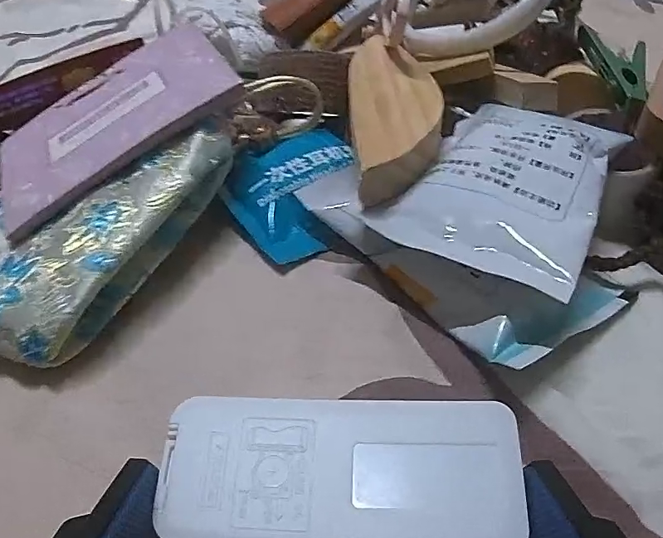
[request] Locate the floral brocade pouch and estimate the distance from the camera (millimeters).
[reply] (x=72, y=266), 130 mm
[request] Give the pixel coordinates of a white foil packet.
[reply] (x=495, y=200)
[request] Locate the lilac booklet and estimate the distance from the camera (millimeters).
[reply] (x=114, y=129), 159 mm
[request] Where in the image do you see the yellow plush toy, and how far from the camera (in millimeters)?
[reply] This image doesn't seem to have a yellow plush toy in it.
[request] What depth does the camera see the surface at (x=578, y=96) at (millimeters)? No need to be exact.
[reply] I'd estimate 183 mm.
